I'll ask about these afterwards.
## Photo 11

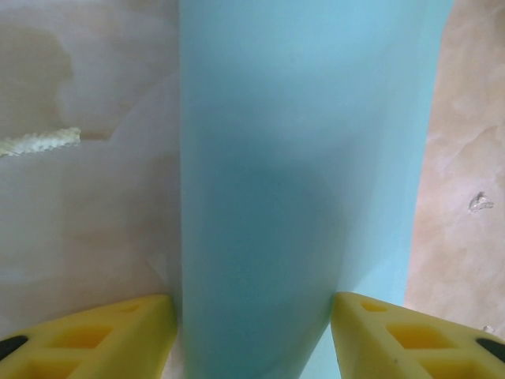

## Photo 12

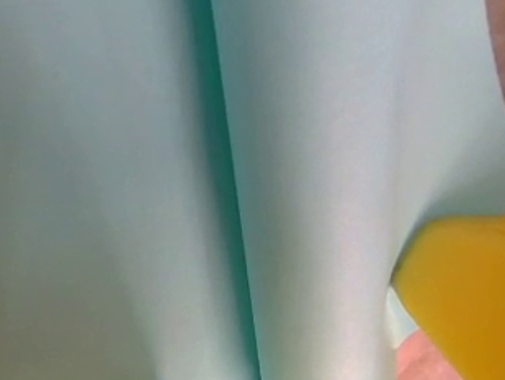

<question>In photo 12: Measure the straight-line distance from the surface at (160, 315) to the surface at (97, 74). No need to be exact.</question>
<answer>Somewhere around 3cm.</answer>
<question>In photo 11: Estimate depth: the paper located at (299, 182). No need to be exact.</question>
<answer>9cm.</answer>
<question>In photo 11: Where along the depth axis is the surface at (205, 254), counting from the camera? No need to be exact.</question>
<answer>Close to 9cm.</answer>
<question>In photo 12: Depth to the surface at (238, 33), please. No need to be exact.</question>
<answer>The depth is 7cm.</answer>
